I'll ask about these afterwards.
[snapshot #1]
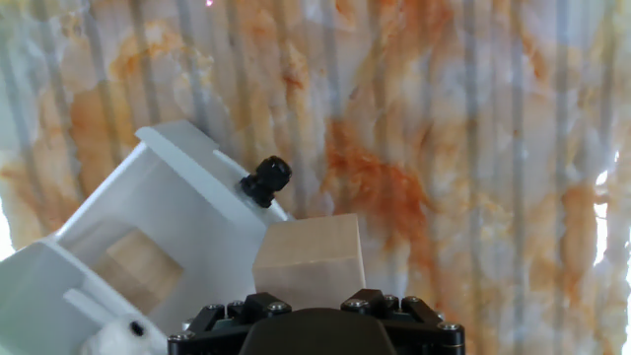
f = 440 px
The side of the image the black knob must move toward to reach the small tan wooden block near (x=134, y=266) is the left.
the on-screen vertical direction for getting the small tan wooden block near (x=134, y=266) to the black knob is up
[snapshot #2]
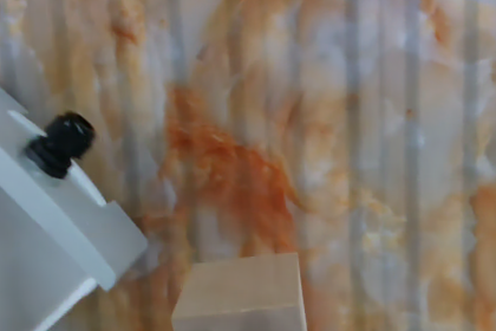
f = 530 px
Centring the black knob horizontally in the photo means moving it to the right.
